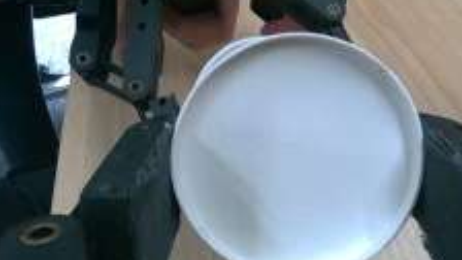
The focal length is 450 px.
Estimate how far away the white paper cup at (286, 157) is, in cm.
9.2
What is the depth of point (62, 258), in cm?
6.1
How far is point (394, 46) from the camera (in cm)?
29.0
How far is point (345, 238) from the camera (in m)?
0.091
